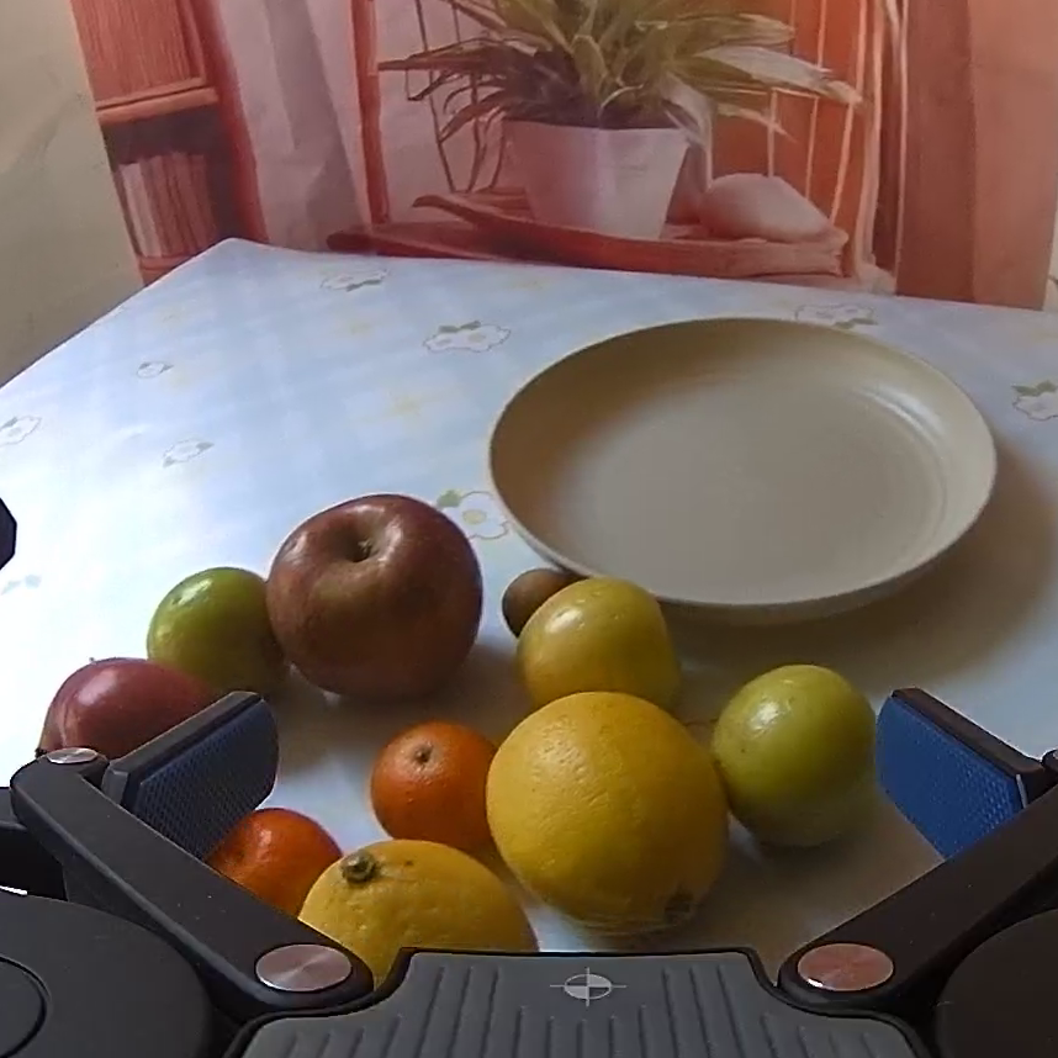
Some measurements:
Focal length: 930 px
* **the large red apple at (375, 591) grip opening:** 65 mm.
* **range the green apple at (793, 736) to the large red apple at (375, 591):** 121 mm.
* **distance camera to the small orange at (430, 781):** 228 mm.
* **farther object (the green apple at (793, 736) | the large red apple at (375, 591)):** The large red apple.
